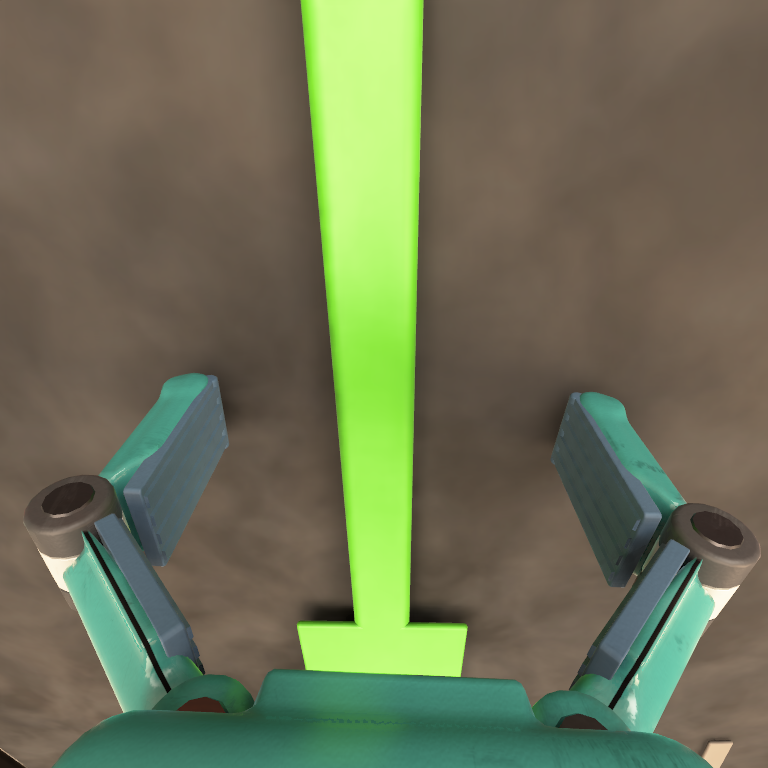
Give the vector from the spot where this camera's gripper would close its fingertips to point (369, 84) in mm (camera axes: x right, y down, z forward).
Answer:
(-5, -65, -48)

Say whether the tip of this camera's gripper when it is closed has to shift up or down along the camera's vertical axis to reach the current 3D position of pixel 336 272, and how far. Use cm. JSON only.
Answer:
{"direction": "up", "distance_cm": 3.5}

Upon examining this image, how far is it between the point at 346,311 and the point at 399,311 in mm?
13

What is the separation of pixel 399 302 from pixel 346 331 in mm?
15

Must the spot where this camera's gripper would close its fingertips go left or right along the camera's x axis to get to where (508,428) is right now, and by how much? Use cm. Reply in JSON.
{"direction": "right", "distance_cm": 3.6}

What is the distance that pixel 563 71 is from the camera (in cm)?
9.4

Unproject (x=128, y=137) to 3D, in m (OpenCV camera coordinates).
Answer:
(-0.056, -0.054, 0.103)

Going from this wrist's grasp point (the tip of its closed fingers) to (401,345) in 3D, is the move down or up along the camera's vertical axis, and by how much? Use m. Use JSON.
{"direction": "up", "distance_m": 0.019}

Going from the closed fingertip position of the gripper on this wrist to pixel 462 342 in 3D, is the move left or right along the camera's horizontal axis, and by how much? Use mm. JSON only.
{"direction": "right", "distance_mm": 19}

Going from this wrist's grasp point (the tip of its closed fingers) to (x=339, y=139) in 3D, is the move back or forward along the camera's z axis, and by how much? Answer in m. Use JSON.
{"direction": "back", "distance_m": 0.043}

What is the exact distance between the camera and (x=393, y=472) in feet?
0.46

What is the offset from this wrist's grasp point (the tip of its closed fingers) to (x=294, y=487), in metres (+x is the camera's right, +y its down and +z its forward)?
(-0.033, 0.025, 0.023)

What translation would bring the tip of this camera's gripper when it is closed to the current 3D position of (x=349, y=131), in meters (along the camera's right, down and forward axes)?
(-0.009, -0.059, -0.044)

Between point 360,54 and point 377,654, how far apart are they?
205 mm

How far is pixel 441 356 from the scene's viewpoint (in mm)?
130

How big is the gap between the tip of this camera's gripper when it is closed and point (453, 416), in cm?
1.9

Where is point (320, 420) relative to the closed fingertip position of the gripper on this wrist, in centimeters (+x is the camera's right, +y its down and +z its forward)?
(-2.2, 0.2, 0.7)

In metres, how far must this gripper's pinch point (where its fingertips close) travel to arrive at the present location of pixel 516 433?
0.04

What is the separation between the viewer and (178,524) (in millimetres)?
109

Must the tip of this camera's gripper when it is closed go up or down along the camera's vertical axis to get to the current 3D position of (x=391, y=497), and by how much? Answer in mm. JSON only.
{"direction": "down", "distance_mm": 26}
